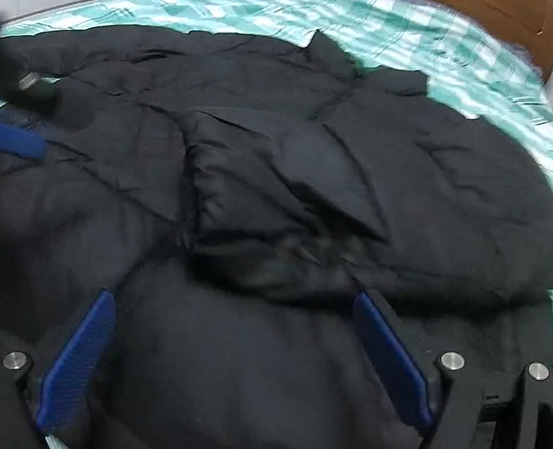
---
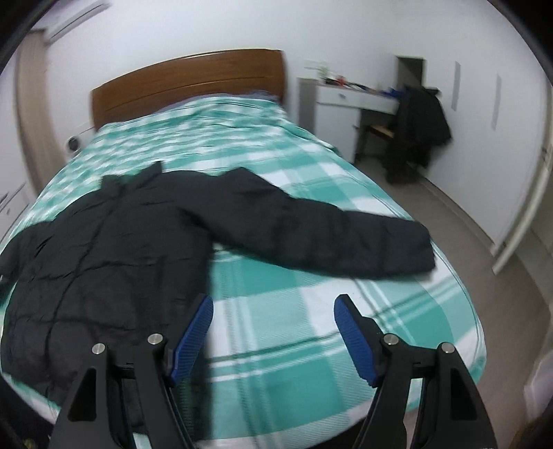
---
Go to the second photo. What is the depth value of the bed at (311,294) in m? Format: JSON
{"estimate_m": 0.287}

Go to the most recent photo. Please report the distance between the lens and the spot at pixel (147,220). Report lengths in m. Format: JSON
{"estimate_m": 0.361}

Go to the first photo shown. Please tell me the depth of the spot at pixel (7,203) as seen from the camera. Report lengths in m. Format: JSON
{"estimate_m": 0.181}

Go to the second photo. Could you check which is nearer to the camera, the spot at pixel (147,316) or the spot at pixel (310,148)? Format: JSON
{"estimate": "spot at pixel (147,316)"}

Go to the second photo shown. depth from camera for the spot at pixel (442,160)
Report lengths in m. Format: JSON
{"estimate_m": 1.505}

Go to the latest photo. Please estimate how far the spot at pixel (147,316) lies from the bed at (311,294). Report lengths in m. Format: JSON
{"estimate_m": 0.217}

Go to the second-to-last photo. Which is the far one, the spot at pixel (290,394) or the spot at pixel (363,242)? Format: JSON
{"estimate": "spot at pixel (363,242)"}

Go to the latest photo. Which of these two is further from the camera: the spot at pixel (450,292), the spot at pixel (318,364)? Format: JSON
{"estimate": "spot at pixel (450,292)"}

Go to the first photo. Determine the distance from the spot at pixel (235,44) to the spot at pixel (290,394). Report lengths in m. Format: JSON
{"estimate_m": 0.512}

